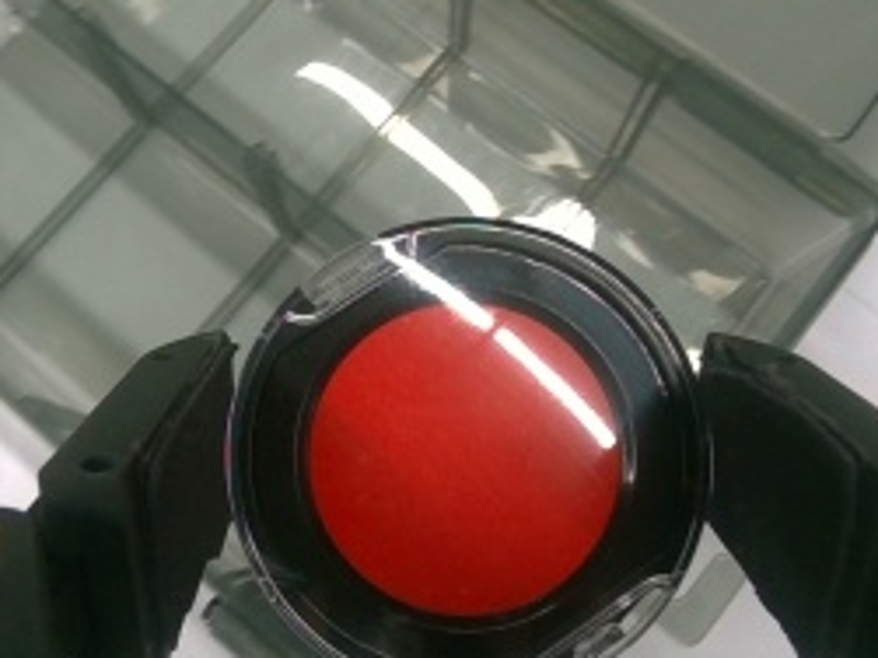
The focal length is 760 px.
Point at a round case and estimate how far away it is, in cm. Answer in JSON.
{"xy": [466, 460], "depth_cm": 8.5}
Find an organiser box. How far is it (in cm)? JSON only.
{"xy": [187, 173], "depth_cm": 18.6}
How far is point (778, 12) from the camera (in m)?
0.19
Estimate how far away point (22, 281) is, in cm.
18.3
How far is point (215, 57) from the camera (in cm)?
19.1
